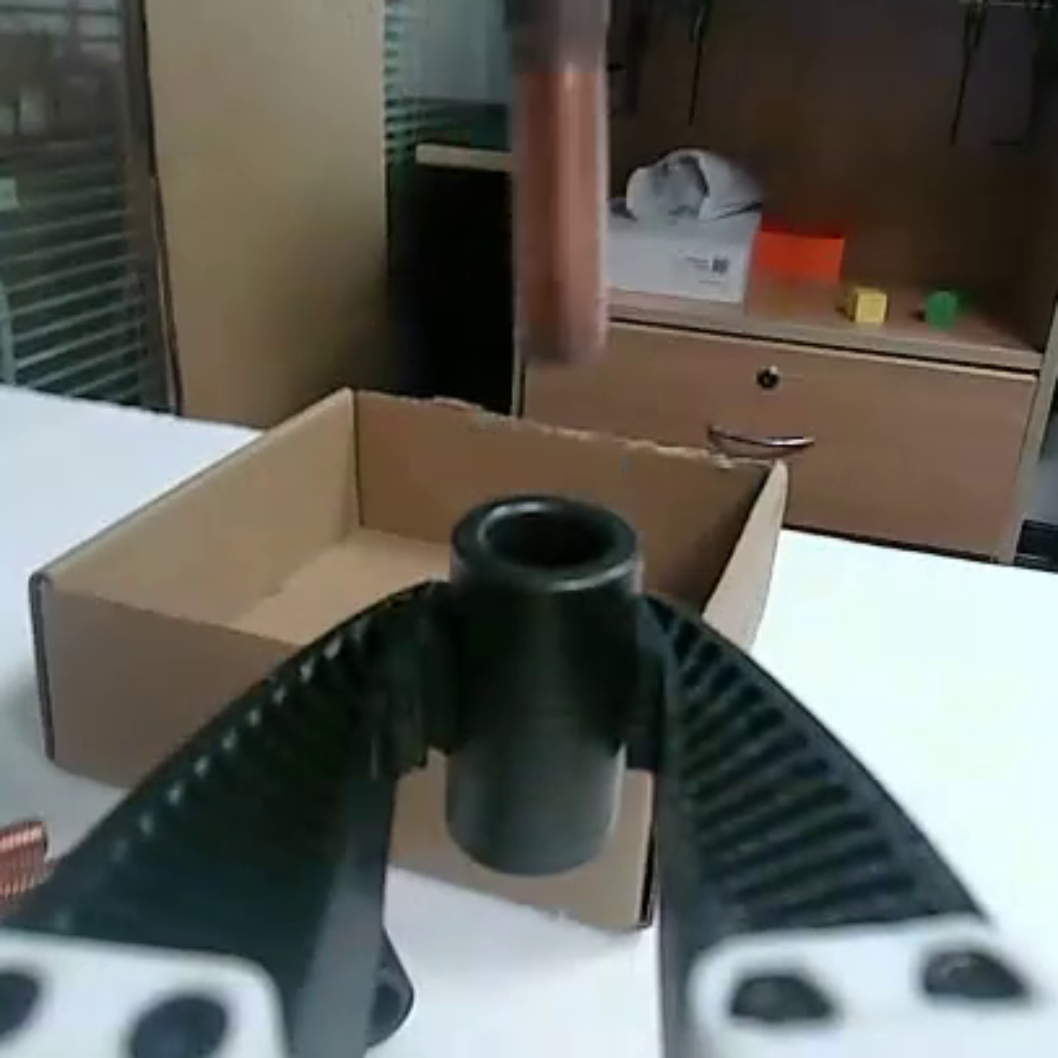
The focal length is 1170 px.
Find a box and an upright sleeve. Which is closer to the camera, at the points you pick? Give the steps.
Box: at (167, 638), depth ≈ 26.0 cm
Upright sleeve: at (541, 721), depth ≈ 12.2 cm
Comparison: 12.2 < 26.0
Answer: upright sleeve
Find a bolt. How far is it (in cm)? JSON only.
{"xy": [560, 84], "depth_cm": 11.1}
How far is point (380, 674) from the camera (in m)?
0.114
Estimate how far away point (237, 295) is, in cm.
133.5
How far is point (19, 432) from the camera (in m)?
0.492
